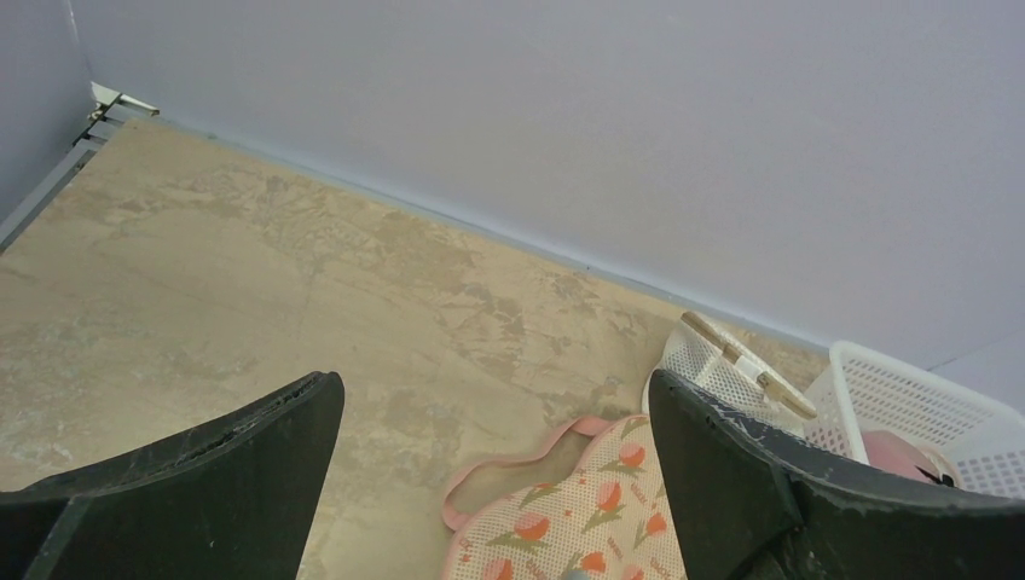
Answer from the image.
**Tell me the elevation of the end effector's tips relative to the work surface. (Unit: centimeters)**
~32.1 cm.

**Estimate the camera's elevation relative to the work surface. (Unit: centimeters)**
~44.8 cm.

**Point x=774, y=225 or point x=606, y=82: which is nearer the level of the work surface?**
Point x=774, y=225.

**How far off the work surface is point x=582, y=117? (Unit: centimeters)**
~17.8 cm.

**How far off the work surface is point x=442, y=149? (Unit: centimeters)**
~7.7 cm.

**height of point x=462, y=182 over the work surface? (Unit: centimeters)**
~4.5 cm.

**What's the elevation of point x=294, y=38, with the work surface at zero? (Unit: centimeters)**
~13.7 cm.

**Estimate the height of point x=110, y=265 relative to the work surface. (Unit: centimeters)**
~0.0 cm.

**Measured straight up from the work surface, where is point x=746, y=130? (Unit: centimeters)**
~23.6 cm.

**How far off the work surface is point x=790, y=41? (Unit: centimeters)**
~32.0 cm.

